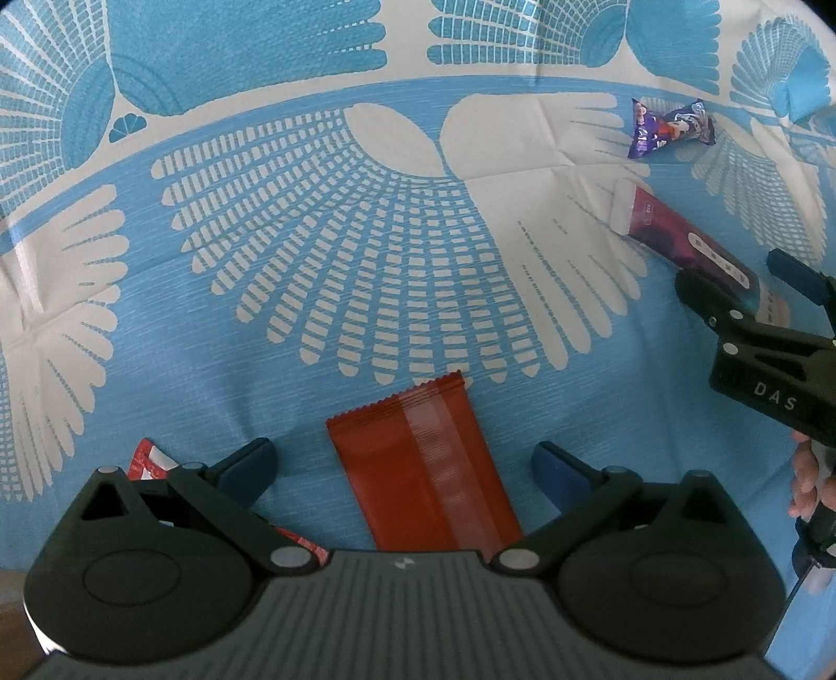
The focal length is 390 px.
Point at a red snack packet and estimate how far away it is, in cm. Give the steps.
Location: (416, 459)
Edges: (361, 507), (491, 457)
Apparent span = sqrt((491 - 361)**2 + (507 - 457)**2) = 139 px
Real span ~ 5.2 cm
Depth = focal length * real span / apparent span = 390 * 5.2 / 139 = 14.6 cm
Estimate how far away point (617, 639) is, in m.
0.035
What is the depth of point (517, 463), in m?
0.143
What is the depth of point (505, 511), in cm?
13.5
